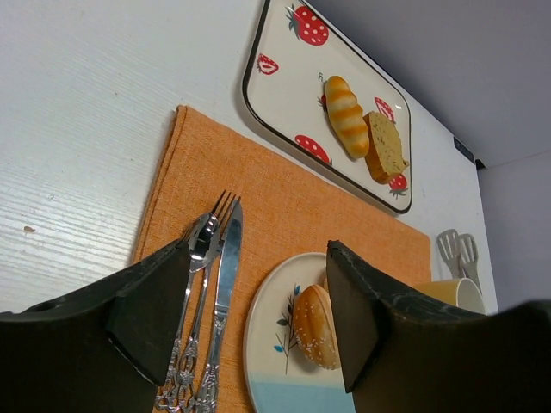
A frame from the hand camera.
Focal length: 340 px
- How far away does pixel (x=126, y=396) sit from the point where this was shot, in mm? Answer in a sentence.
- It's 86 mm away.
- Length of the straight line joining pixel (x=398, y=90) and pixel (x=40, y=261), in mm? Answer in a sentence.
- It comes to 639 mm.
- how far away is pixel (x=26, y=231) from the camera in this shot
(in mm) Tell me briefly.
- Looks like 243 mm.
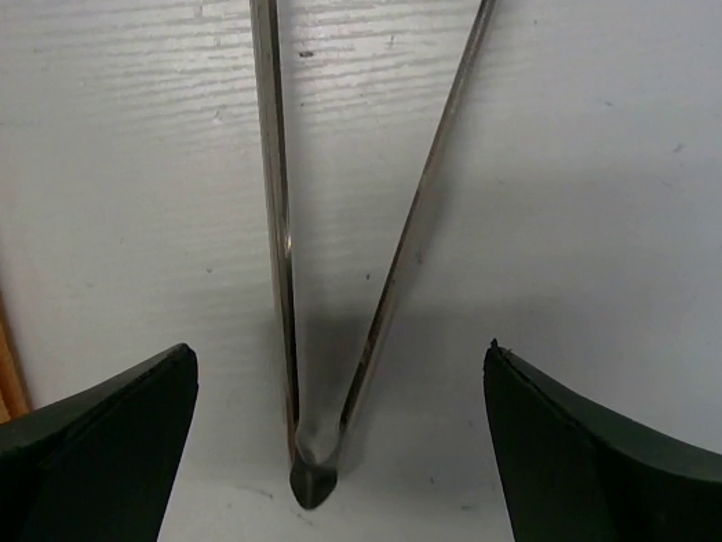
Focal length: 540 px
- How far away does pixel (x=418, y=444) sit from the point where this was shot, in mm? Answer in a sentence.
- It's 202 mm away.
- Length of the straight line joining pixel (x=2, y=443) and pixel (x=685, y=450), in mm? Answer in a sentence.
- It comes to 103 mm.
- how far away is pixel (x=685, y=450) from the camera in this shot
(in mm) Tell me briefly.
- Looks like 80 mm.
